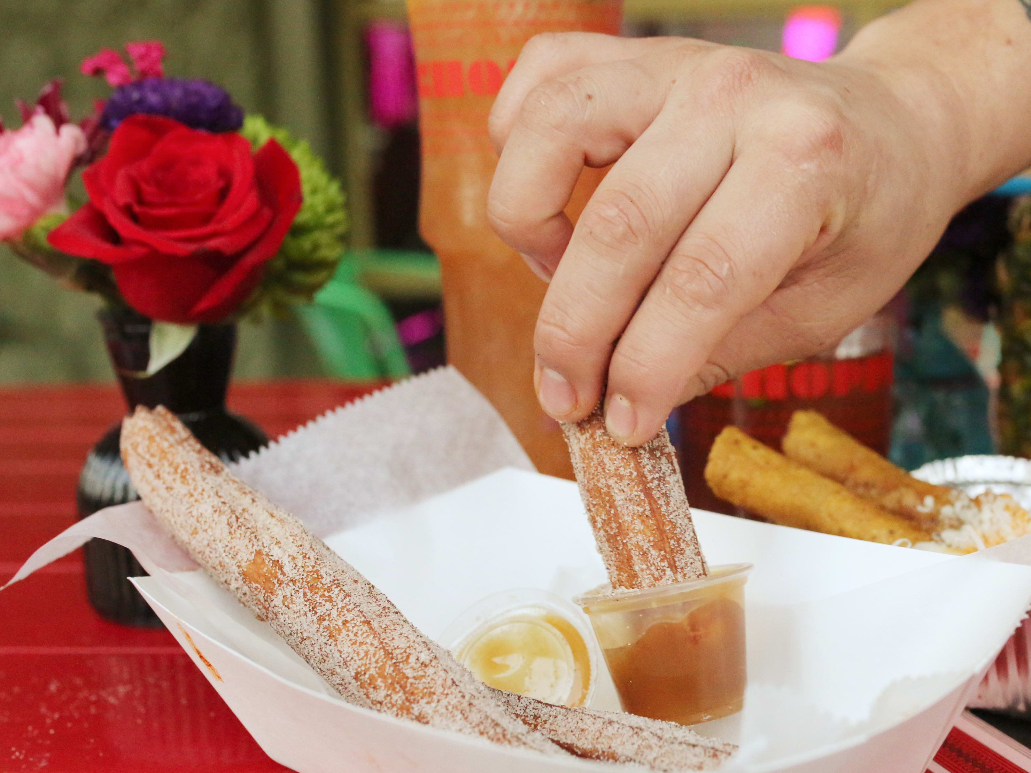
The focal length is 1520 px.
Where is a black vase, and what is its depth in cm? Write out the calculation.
Position in the image: (190, 405)
Endpoints: (99, 614), (201, 325)
Apparent size = sqrt((201 - 99)**2 + (614 - 325)**2) = 306 px
Actual size ~ 8.8 cm
Distance from the camera = focal length * actual size / apparent size = 1520 * 8.8 / 306 = 43.7 cm
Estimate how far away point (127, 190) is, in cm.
40.2
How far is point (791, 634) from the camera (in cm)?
36.3
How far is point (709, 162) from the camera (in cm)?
32.3
